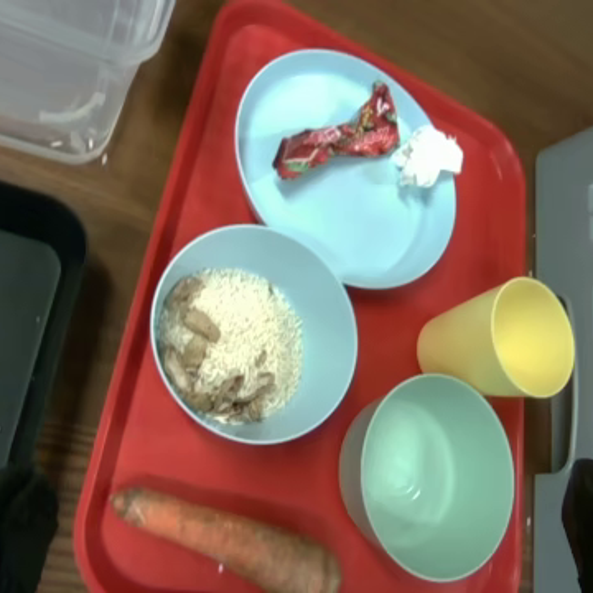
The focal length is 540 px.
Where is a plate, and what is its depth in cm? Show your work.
Position in the image: (376, 224)
Edge pixels: (247, 91), (449, 240)
Size in pixels = sqrt((449 - 247)**2 + (240 - 91)**2) = 251 px
True size ~ 18.3 cm
Depth = focal length * true size / size in pixels = 540 * 18.3 / 251 = 39.4 cm
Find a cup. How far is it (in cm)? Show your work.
Position in the image: (478, 346)
Edge pixels: (419, 336), (572, 336)
Size in pixels = 572 - 419 = 153 px
True size ~ 10.0 cm
Depth = focal length * true size / size in pixels = 540 * 10.0 / 153 = 35.3 cm
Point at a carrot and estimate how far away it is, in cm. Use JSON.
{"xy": [277, 559], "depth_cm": 27.6}
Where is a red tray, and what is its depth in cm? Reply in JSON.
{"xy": [269, 483], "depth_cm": 31.6}
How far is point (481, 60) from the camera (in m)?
0.53
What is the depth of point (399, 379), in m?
0.38
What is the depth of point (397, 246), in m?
0.41
